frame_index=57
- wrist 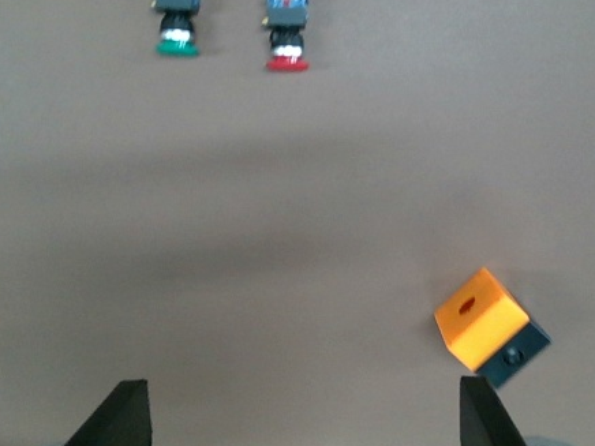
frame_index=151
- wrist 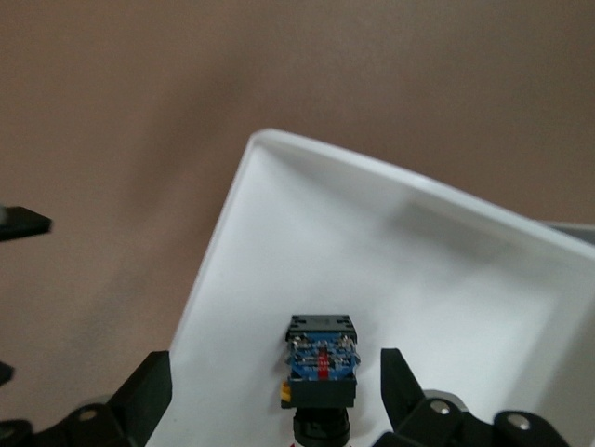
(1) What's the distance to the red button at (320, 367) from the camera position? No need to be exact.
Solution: 18 cm
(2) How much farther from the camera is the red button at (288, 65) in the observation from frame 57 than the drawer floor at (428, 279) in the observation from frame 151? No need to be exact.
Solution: 27 cm
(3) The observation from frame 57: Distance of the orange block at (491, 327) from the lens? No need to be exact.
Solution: 47 cm
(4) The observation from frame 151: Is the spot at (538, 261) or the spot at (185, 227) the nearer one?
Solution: The spot at (538, 261)
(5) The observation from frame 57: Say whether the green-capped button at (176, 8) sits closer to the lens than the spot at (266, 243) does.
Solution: Yes
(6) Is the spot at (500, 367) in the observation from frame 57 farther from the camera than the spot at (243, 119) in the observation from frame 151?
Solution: Yes
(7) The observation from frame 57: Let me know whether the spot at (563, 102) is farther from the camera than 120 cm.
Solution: No
